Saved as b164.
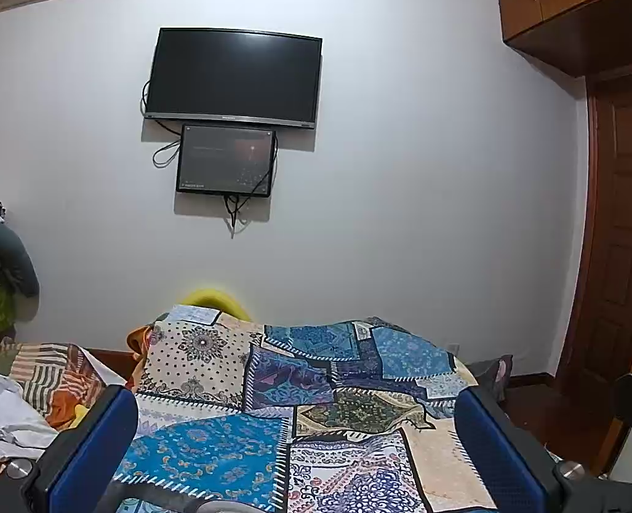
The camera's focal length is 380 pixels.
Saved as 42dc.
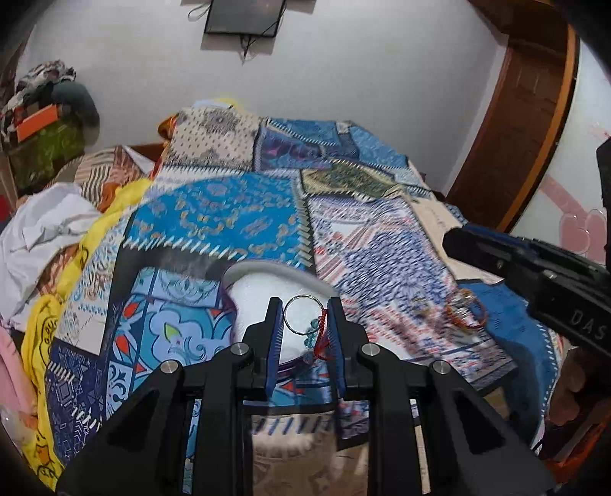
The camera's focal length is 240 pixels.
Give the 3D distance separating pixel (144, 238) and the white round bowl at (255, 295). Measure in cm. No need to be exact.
14 cm

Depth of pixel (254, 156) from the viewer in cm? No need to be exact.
54 cm

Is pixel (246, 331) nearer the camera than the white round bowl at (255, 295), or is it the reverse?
Pixel (246, 331)

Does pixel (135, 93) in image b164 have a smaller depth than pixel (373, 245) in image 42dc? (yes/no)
No

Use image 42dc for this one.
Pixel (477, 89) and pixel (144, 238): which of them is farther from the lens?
Pixel (477, 89)

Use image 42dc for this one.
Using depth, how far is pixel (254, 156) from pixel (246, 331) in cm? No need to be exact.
53 cm

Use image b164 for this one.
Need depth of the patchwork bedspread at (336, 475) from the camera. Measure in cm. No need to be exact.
43 cm

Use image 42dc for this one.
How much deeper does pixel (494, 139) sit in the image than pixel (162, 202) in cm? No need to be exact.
113 cm

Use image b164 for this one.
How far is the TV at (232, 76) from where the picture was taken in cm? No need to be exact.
145 cm

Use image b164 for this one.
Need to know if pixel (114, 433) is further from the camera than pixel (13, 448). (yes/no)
No

